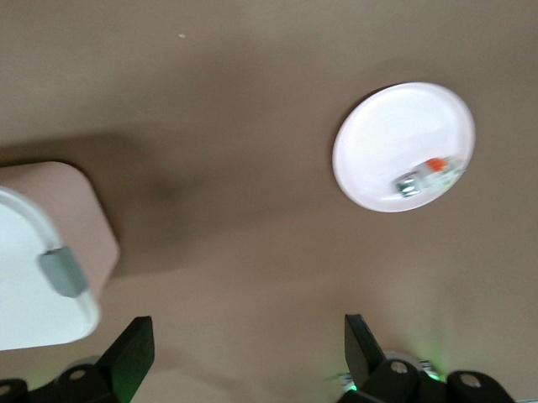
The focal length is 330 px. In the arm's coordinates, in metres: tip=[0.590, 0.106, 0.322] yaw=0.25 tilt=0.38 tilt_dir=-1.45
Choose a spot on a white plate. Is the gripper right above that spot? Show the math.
White plate: at (409, 123)
Where the gripper would land: (272, 134)
Error right in the image: about 0.186 m
Error up in the image: about 0.017 m
Image right, in the arm's axes = (cos(yaw), sin(yaw)) = (cos(0.25), sin(0.25)) = (0.969, 0.247)
Image up, in the arm's axes = (-sin(yaw), cos(yaw)) = (-0.247, 0.969)
Move = error right * image right + error up * image up = 0.186 * (0.969, 0.247) + 0.017 * (-0.247, 0.969) = (0.176, 0.062) m
Goal = tip + move = (0.590, 0.106) + (0.176, 0.062) = (0.766, 0.168) m
Length of the move = sqrt(0.176^2 + 0.062^2) = 0.187 m
Lined up (within 0.02 m)? 0.187 >= 0.02, so no
